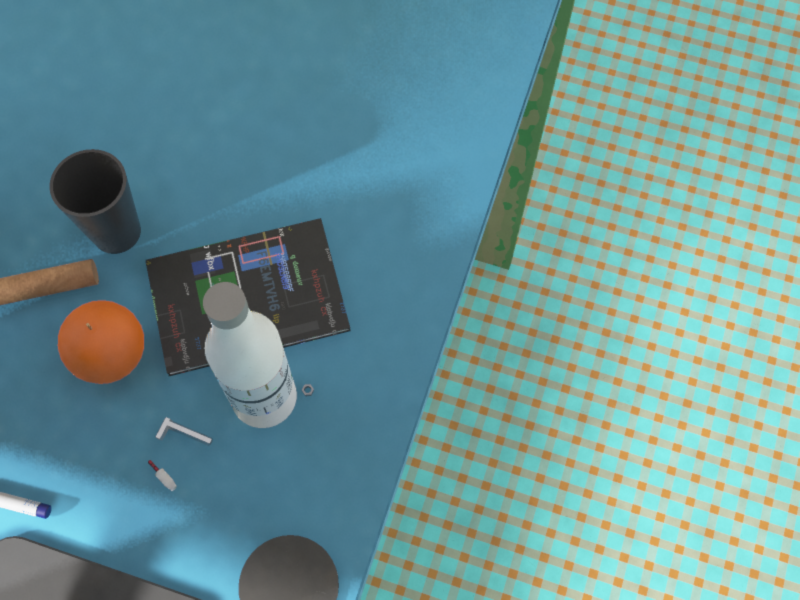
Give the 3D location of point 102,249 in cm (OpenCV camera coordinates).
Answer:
(-28.6, -4.9, 99.4)

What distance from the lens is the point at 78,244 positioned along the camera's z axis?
1006mm

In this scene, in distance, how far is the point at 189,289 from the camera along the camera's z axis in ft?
3.21

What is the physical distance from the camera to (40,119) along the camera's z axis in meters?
1.06

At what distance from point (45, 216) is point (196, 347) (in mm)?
213

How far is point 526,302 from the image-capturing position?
6.262 feet

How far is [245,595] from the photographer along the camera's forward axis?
87.7cm

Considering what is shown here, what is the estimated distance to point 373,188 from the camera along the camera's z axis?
3.377 ft

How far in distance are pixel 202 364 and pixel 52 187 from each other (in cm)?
20.6

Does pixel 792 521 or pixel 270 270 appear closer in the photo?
pixel 270 270

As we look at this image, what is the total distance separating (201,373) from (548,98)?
26.83 inches

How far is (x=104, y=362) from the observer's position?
900 millimetres

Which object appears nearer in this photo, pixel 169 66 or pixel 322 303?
pixel 322 303

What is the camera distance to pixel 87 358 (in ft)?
2.94

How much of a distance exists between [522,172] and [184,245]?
0.73 meters

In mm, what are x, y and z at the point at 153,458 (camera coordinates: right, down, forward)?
(-221, 142, 926)

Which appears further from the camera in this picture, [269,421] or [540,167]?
[540,167]
